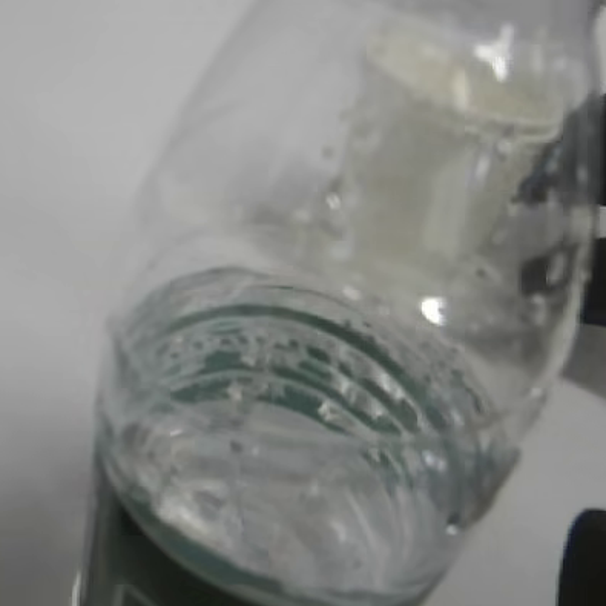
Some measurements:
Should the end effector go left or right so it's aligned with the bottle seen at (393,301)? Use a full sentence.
Measured against the claw, the bottle seen at (393,301) lies right.
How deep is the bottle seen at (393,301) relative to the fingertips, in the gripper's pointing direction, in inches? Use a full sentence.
Looking down the gripper's axis, the fingertips are behind the bottle seen at (393,301) by 6.1 inches.
